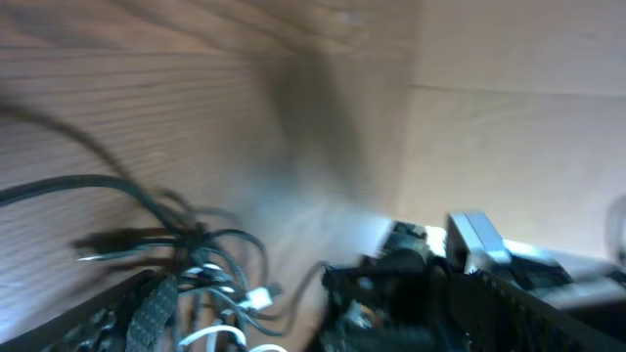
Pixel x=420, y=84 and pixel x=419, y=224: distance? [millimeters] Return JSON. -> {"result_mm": 418}
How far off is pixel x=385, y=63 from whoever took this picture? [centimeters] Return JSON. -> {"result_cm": 58.7}
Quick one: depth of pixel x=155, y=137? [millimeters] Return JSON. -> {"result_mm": 171}
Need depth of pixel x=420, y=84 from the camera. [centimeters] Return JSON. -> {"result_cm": 85.5}
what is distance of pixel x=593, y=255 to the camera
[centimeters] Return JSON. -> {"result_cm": 81.5}
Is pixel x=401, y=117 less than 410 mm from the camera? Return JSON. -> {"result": false}
